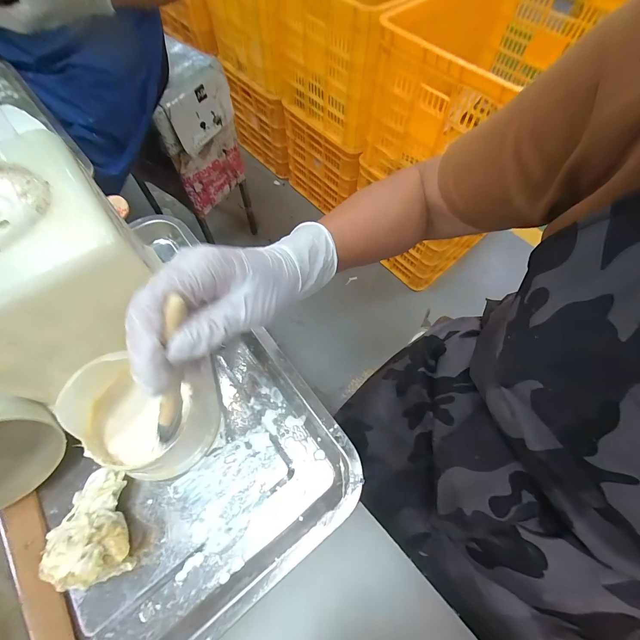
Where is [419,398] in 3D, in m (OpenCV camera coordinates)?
(0.128, 0.101, 0.405)

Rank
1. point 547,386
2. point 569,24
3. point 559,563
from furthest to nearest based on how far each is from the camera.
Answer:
point 569,24
point 559,563
point 547,386

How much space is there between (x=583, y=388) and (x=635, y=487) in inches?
2.65

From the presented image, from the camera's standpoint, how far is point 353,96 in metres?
0.937

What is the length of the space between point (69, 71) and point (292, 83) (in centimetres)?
76.7

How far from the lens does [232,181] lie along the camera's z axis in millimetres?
1079

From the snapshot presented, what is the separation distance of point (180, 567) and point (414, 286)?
1.144 m

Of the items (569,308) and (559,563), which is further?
(559,563)

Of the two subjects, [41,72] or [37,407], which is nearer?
[37,407]

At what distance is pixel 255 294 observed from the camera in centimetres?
19.2

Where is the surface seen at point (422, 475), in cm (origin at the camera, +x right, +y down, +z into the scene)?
(12.8, 19.5, 39.0)

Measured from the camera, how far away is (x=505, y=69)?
95.4cm

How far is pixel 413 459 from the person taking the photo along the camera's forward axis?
15.34 inches

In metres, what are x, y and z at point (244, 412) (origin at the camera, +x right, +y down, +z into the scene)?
(-0.072, 0.089, 0.300)

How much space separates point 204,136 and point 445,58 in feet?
2.047

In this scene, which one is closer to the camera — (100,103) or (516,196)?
(516,196)

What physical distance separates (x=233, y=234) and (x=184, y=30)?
35.97 inches

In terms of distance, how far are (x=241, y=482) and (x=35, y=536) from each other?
6.46 inches

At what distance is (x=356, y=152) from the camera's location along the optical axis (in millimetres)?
1056

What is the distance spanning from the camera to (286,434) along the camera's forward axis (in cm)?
29.4

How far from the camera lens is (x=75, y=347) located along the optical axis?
23.1 centimetres

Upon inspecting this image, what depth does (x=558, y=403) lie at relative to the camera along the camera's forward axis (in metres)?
0.221

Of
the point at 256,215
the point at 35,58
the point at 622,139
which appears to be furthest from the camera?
the point at 256,215
